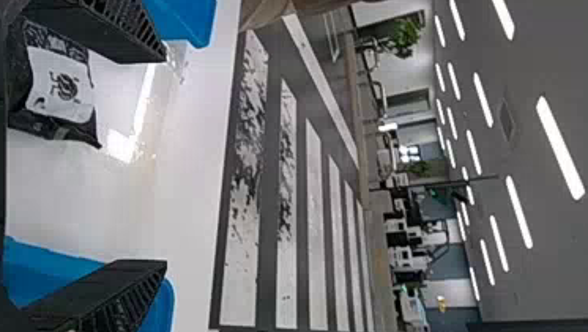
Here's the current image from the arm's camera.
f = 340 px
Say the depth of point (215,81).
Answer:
65.3 cm
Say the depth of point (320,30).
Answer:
586.9 cm
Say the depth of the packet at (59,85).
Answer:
30.8 cm
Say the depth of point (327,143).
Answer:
478.2 cm
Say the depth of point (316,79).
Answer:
484.3 cm
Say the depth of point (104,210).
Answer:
37.8 cm
